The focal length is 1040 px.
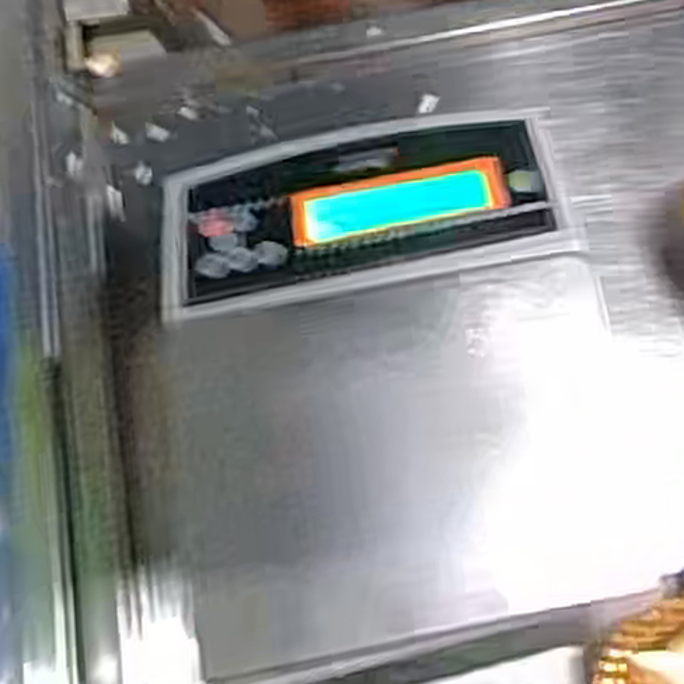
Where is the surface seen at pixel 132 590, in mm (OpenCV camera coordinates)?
(-88, 106, 519)

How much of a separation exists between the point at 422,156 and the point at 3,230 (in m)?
0.208

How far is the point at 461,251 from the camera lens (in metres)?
0.495

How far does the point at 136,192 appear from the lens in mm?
561

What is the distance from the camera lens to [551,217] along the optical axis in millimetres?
477

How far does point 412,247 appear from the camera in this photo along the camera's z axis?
49.4 centimetres

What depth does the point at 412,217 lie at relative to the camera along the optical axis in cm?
48.9

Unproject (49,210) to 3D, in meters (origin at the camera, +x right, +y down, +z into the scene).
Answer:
(-0.142, -0.069, 0.551)

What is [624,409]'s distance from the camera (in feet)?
1.816

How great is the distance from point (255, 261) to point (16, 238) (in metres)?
0.134

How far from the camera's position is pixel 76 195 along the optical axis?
0.553 m

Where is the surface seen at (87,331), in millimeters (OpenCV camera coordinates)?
(-119, -9, 541)

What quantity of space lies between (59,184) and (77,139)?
0.083 feet

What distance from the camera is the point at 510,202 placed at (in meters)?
0.481

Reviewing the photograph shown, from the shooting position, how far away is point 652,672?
461 mm
